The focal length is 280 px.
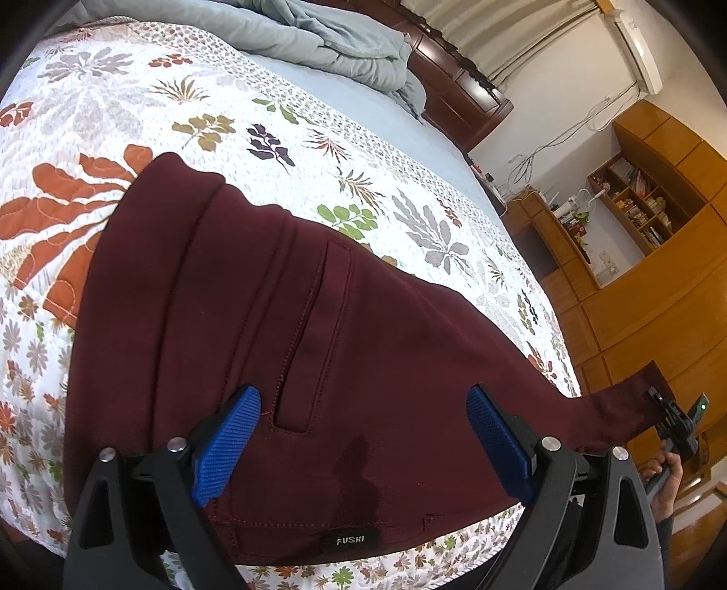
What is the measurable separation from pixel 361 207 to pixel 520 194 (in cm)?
235.1

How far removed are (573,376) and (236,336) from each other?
814mm

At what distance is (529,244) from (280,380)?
90.94 inches

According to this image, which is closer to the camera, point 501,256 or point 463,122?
point 501,256

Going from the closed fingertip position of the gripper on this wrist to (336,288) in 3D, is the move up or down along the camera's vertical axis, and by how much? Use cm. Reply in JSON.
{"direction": "up", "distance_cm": 4.5}

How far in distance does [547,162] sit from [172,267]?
2.651 meters

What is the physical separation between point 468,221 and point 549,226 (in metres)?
1.704

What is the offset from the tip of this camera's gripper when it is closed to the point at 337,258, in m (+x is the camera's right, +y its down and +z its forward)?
(-0.012, -0.060, 0.010)

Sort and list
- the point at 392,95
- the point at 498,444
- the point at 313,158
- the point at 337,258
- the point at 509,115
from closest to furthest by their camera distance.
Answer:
the point at 498,444
the point at 337,258
the point at 313,158
the point at 392,95
the point at 509,115

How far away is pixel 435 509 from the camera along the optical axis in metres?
0.131

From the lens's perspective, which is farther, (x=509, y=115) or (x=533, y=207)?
(x=533, y=207)

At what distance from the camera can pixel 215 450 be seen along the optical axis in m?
0.066

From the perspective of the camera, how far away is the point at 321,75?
637 mm

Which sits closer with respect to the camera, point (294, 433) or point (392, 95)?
point (294, 433)

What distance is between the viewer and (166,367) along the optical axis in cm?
8.8

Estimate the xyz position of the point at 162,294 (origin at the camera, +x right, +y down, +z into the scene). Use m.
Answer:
(-0.080, -0.006, 0.091)

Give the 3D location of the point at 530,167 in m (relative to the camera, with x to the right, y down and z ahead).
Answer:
(1.398, -1.186, 1.814)

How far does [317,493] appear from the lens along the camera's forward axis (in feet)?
0.348

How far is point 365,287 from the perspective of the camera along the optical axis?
14.9cm

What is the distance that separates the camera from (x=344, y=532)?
0.098 meters

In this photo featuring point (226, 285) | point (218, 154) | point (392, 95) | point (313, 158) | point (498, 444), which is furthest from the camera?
point (392, 95)

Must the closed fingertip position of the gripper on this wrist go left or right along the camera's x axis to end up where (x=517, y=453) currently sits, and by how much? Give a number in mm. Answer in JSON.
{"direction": "right", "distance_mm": 45}

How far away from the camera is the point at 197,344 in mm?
97

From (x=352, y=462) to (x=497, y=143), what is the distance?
90.83 inches

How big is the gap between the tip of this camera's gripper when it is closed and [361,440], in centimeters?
3.2

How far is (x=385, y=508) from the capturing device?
4.62 inches

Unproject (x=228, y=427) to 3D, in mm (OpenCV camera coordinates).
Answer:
(-44, 39, 78)
